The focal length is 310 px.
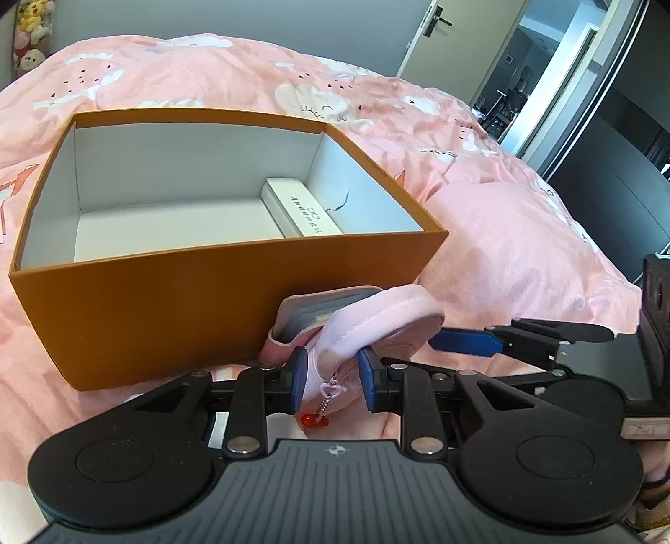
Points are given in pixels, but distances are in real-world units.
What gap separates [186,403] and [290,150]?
0.307m

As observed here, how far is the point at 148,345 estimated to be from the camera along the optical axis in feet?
0.523

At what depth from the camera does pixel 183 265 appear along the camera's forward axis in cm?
13.1

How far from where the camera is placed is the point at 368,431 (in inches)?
8.34

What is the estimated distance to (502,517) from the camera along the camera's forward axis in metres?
0.038

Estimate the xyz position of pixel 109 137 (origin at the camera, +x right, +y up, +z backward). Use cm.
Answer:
(-20.7, 13.2, -20.2)

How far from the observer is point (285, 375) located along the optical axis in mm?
105

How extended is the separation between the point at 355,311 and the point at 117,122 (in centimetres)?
26.1

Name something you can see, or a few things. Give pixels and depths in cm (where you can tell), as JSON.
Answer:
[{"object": "soft pink zip pouch", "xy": [372, 324], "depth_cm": 14.0}, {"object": "doorway", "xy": [523, 79], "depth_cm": 228.2}, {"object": "white case", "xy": [300, 211], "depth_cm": 31.8}, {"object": "open orange box", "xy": [188, 301], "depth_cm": 15.1}, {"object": "red zip charm", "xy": [312, 419]}]

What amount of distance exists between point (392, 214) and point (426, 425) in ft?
0.752

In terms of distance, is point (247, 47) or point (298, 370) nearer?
point (298, 370)

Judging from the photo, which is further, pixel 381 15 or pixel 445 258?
pixel 381 15

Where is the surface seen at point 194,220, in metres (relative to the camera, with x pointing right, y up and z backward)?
(-0.145, 0.064, -0.288)

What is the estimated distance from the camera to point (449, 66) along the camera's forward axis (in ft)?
4.315

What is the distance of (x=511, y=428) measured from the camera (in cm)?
6.0

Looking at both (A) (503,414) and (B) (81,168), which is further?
(B) (81,168)

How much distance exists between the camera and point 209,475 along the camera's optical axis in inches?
1.93

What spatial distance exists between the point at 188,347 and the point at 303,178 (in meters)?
0.250
